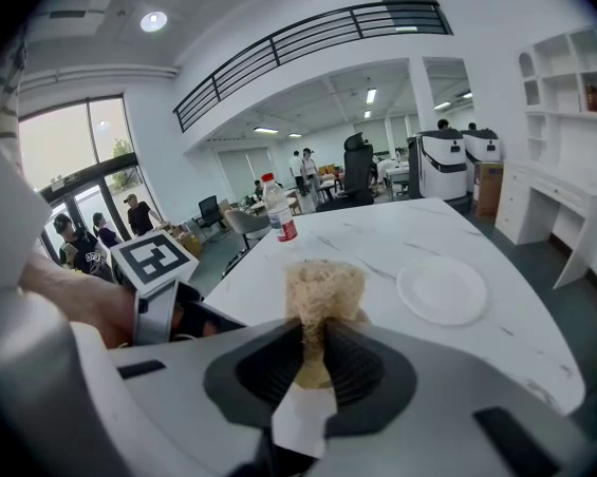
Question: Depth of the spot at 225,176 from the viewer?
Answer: 4.62 meters

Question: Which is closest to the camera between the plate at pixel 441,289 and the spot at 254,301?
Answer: The plate at pixel 441,289

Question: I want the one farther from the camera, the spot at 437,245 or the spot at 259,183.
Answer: The spot at 259,183

